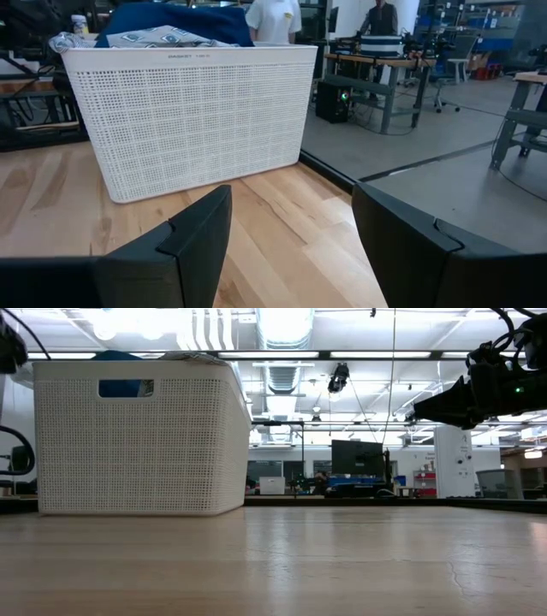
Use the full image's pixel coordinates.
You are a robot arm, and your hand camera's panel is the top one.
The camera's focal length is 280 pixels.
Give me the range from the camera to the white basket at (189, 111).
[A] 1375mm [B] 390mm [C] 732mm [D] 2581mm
[B]
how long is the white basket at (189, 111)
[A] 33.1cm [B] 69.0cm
[A]
